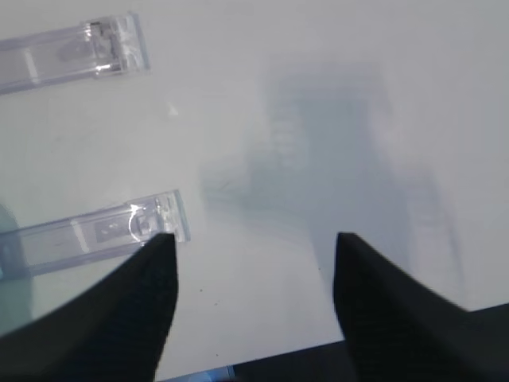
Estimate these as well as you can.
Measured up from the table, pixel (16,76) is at 0.000 m.
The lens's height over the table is 0.277 m.
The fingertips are 0.157 m off the table.
